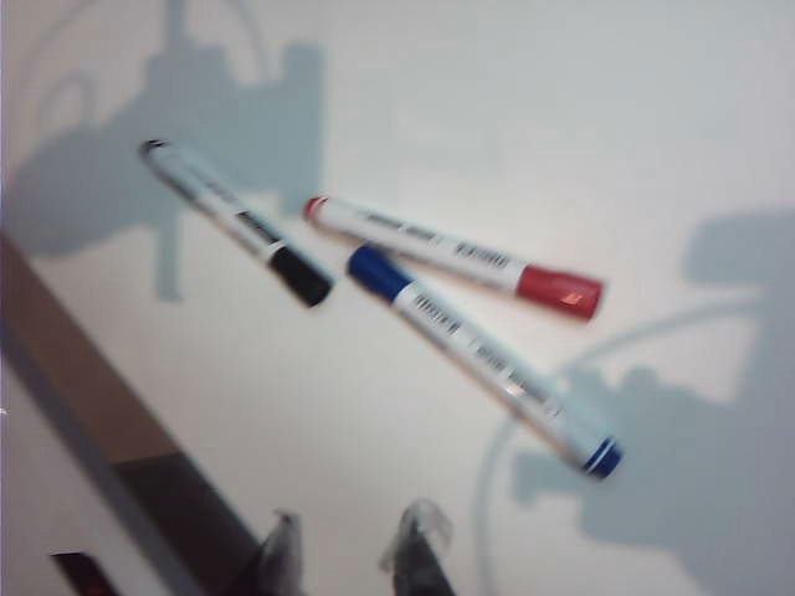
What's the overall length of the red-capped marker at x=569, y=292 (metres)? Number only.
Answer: 0.144
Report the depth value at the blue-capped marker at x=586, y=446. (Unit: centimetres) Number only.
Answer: 22.0
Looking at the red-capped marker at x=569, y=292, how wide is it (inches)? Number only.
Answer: 0.6
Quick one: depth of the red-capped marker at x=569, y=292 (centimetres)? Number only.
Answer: 22.4
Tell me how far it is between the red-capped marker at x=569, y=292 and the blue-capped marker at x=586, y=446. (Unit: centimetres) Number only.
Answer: 6.0
